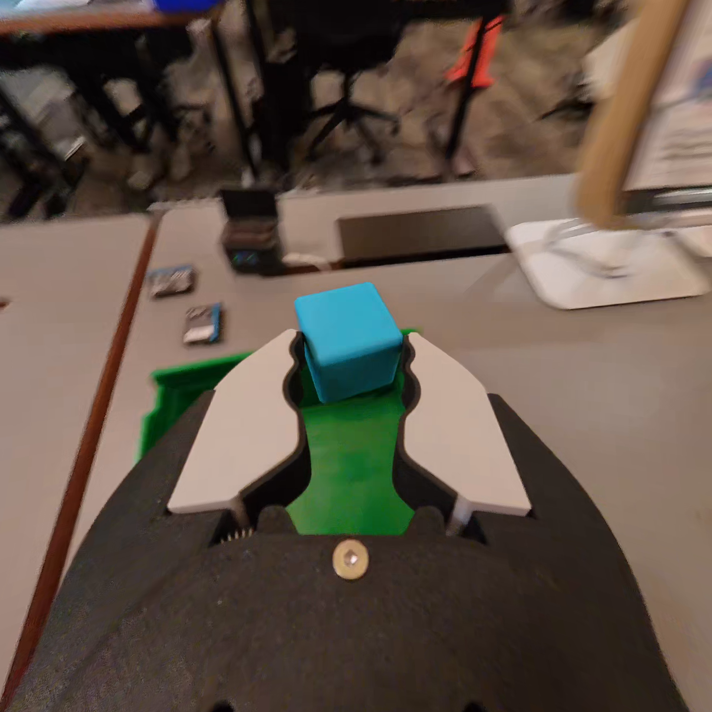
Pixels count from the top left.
**Question:** Estimate depth: point (227, 151). Tell me briefly.
**Answer:** Estimated at 1.86 meters.

**Question:** How far does the camera sit from point (82, 149)? Tell me briefly.
**Answer:** 1.85 meters or so.

**Question:** Roughly how far is point (478, 130) from point (544, 482) in the actual scene? Answer in a sentence.
**Answer:** It's about 2.62 meters.

**Question:** So how far is point (227, 151) from point (83, 84)? Tell me briefly.
**Answer:** About 0.67 meters, straight-line.

**Question:** I need to know if point (553, 131) is closer than 4 meters to the camera. Reply YES or NO.
**Answer:** YES

**Question:** From the camera, how far is point (544, 482)? Tell me briefly.
**Answer:** 0.07 meters from the camera.

